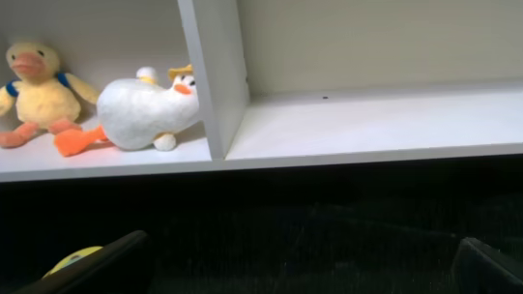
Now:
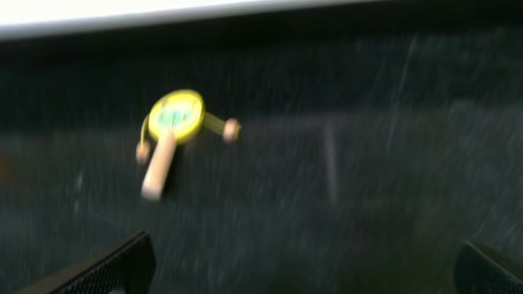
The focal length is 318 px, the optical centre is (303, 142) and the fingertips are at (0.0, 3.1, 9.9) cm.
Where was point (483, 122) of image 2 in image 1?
[358, 283]
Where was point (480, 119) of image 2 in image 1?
[357, 281]
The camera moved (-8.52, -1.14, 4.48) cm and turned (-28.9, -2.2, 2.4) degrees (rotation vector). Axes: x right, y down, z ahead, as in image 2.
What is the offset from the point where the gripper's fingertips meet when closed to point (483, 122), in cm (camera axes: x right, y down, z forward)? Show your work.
Same point in image 1: (358, 283)
Lens distortion: small
With the camera's turn undone = (358, 283) rotated by (28.9, 2.2, -2.4) degrees = (368, 112)
Shift in x = 368 − 483 = -115 px
Pixels from centre = 368 − 303 = 65 px
Depth = (focal length × move right − pixels from centre × move ahead) ÷ shift = (318 × (-8.52) − 65 × 4.48) ÷ (-115) = (-2709.36 − 291.2) ÷ (-115) = -3000.56 ÷ (-115) = 26.1 cm
Right of the camera = (x − centre x) × depth ÷ focal length = (483 − 303) × 26.1 ÷ 318 = 14.8 cm
Down from the camera = (y − centre y) × depth ÷ focal length = (122 − 142) × 26.1 ÷ 318 = -1.6 cm
From the fingertips = (right, down, depth) − fingertips = (14.8, -1.6, 26.1) − (0.0, 3.1, 9.9) = (14.8, -4.7, 16.2) cm
Between the fingers? no
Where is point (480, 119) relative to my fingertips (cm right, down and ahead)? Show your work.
Same point in image 1: (357, 281)
Lens distortion: small
With the camera's turn undone = (357, 281) rotated by (28.9, 2.2, -2.4) degrees = (367, 111)
Shift in x = 367 − 480 = -113 px
Pixels from centre = 367 − 303 = 64 px
Depth = (focal length × move right − pixels from centre × move ahead) ÷ shift = (318 × (-8.52) − 64 × 4.48) ÷ (-113) = (-2709.36 − 286.72) ÷ (-113) = -2996.08 ÷ (-113) = 26.5 cm
Right of the camera ≈ 14.9 cm
Down from the camera ≈ -1.9 cm
From the fingertips = (right, down, depth) − fingertips = (14.9, -1.9, 26.5) − (0.0, 3.1, 9.9) = (14.9, -5.0, 16.6) cm
Between the fingers? no
